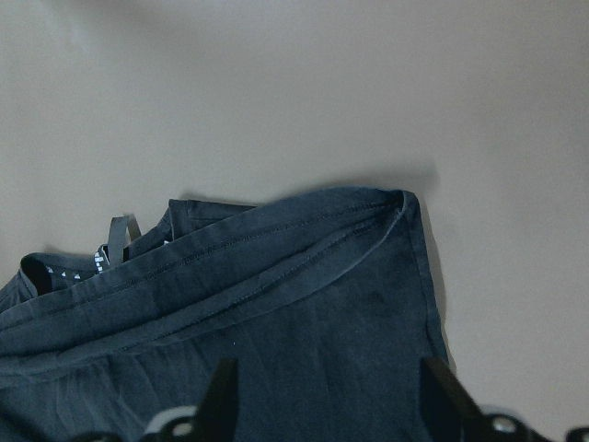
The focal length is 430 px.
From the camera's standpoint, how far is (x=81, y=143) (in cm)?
40.4

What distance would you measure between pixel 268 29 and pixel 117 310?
273 mm

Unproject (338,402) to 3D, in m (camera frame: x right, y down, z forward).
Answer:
(0.029, 0.127, 0.294)

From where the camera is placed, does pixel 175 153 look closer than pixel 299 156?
No

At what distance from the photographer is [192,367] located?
1.151ft

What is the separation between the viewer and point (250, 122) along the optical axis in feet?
1.062

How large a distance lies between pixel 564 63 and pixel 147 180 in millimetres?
313

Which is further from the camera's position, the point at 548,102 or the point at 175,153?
the point at 175,153

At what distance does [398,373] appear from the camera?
0.282 m

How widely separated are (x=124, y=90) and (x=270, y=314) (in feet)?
0.776

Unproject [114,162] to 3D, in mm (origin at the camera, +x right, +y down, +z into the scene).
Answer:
(-164, -52, 386)

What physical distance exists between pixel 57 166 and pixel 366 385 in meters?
0.353

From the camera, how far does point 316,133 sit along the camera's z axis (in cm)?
30.2

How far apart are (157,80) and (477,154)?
0.859 feet

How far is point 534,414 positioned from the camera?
0.253 meters

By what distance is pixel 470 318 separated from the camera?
26.7 cm

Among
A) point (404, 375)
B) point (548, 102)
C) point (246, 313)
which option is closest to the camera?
point (548, 102)

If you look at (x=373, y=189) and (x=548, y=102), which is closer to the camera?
(x=548, y=102)

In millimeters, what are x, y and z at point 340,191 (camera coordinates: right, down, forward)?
(31, -20, 293)

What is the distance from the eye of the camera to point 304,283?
30.4 cm

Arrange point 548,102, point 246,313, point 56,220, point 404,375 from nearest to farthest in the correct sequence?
point 548,102 < point 404,375 < point 246,313 < point 56,220

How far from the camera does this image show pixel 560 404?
247 mm

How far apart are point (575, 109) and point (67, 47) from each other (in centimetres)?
43.0
